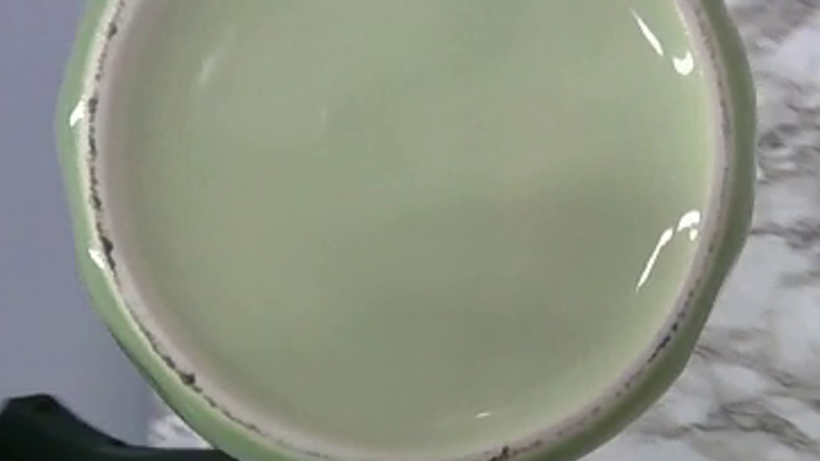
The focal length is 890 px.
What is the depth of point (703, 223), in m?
0.097
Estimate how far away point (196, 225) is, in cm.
9.7
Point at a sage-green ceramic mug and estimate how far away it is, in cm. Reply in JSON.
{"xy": [410, 105], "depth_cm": 9.6}
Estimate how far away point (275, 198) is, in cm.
9.7
